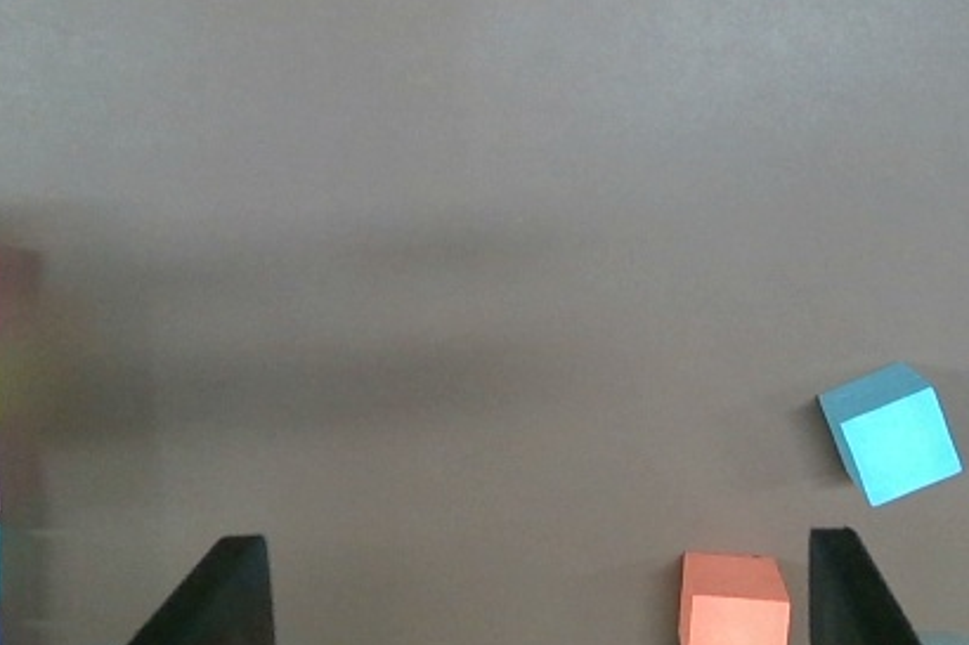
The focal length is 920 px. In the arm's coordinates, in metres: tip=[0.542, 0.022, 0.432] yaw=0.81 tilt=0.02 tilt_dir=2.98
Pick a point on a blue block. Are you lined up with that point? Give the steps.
Blue block: at (889, 428)
Where the gripper would land: (586, 232)
Gap right in the image ≈ 0.185 m
Gap up in the image ≈ -0.119 m
Image right, in the arm's axes = (cos(yaw), sin(yaw)) = (cos(0.81), sin(0.81)) = (0.689, 0.724)
Image up, in the arm's axes = (-sin(yaw), cos(yaw)) = (-0.724, 0.689)
Move = gap right * image right + gap up * image up = 0.185 * (0.689, 0.724) + (-0.119) * (-0.724, 0.689) = (0.214, 0.052) m
New position = tip + move = (0.542, 0.022) + (0.214, 0.052) = (0.756, 0.074) m
Distance to move = sqrt(0.214^2 + 0.052^2) = 0.220 m
Lined up (within 0.02 m)? 0.220 >= 0.02, so no
